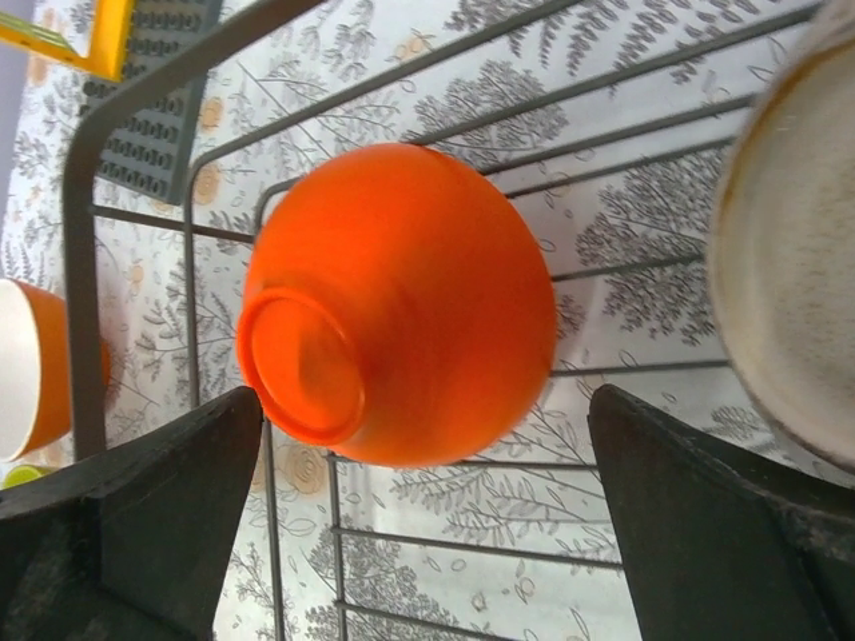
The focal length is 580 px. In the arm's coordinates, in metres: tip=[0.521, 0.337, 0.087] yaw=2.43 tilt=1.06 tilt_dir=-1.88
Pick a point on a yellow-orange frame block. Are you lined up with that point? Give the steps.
Yellow-orange frame block: at (23, 32)
Where the gripper would land if it went straight down: (441, 396)
Error right in the image ≈ -0.306 m
Error up in the image ≈ 0.208 m
Image right, in the arm's axes = (cos(yaw), sin(yaw)) = (cos(2.43), sin(2.43)) = (-0.757, 0.653)
Image up, in the arm's axes = (-sin(yaw), cos(yaw)) = (-0.653, -0.757)
Move = error right * image right + error up * image up = -0.306 * (-0.757, 0.653) + 0.208 * (-0.653, -0.757) = (0.096, -0.357) m
New position = tip + move = (0.521, 0.337) + (0.096, -0.357) = (0.617, -0.020) m
Distance to move = sqrt(0.096^2 + (-0.357)^2) = 0.370 m
Lined up (within 0.02 m)? 0.370 >= 0.02, so no
